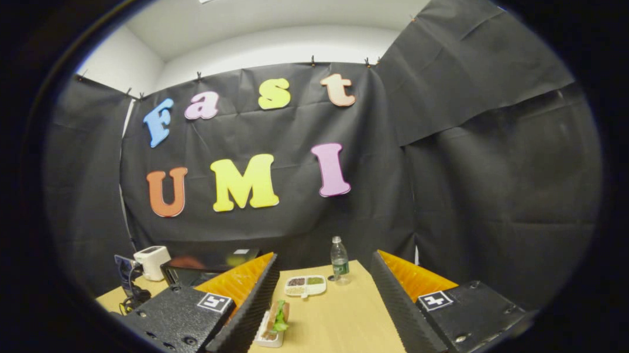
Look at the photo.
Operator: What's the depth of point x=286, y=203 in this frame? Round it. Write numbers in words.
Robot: Ninety-three centimetres
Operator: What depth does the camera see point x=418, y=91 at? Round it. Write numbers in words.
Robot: Seventy-six centimetres
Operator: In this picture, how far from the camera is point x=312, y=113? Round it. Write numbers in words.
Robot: One hundred three centimetres
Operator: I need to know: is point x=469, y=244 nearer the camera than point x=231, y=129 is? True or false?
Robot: True
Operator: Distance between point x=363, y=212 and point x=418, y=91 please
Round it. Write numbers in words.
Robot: Eighty centimetres
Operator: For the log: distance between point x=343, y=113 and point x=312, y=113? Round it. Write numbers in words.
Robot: Nineteen centimetres
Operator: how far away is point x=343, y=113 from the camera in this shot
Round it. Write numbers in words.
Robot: One hundred six centimetres
